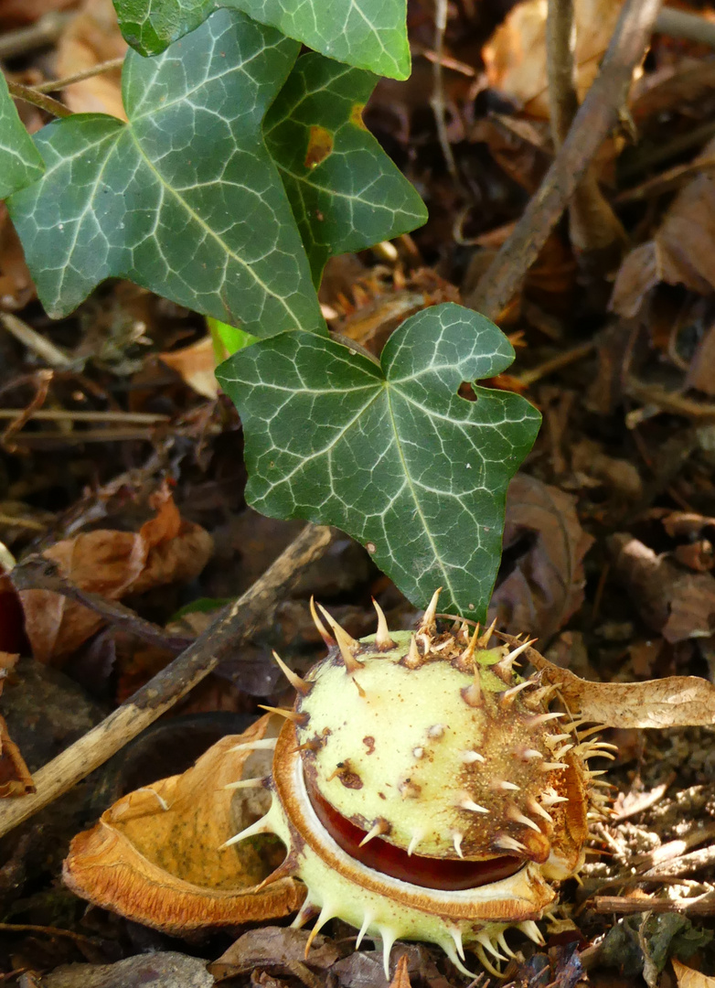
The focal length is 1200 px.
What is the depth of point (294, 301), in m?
0.183
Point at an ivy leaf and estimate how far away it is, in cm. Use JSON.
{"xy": [389, 445], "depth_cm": 18.4}
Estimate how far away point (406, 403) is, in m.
0.185
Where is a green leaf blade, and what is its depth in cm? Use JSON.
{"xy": [177, 188], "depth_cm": 18.3}
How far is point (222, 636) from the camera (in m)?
0.189
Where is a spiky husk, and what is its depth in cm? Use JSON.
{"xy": [427, 790], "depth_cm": 15.5}
